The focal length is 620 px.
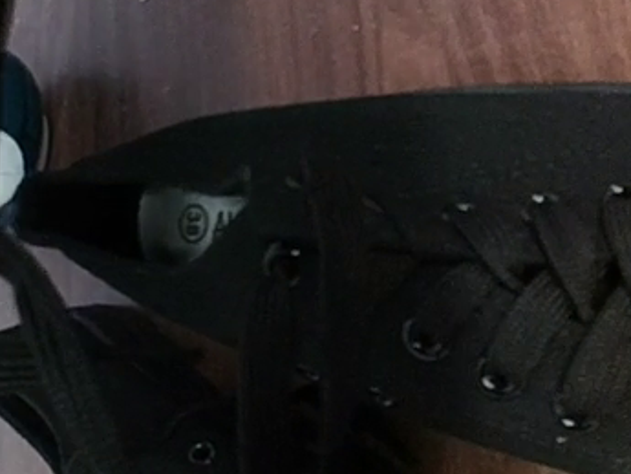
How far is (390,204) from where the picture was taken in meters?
0.123

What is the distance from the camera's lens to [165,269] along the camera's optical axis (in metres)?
0.149

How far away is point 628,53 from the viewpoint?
0.466 ft

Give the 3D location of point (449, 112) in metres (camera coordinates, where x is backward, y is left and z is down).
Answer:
(-0.133, -0.030, -0.027)

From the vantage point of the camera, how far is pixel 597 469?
4.09 inches

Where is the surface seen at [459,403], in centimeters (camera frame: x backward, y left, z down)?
(-11.4, -2.8, 3.2)

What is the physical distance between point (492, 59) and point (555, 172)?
62 millimetres

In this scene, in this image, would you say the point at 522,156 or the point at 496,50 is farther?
the point at 496,50

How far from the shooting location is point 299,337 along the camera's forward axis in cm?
13.2

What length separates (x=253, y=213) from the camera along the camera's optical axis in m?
0.128

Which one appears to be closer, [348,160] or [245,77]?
[348,160]

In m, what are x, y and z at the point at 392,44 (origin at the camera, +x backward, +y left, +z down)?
(-0.184, -0.024, -0.059)

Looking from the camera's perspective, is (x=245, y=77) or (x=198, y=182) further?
(x=245, y=77)

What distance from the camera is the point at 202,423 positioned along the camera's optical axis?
17.2 centimetres

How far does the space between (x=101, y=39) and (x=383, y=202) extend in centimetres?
21.8

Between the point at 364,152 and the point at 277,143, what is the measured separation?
0.021 meters

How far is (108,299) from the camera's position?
0.860ft

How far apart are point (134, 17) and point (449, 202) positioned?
0.207 m

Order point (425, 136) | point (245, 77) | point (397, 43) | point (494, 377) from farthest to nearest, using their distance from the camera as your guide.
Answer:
point (245, 77)
point (397, 43)
point (425, 136)
point (494, 377)

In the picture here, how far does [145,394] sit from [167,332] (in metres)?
0.047

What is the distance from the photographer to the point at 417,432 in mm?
171

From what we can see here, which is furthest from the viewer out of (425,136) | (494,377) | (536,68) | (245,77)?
(245,77)
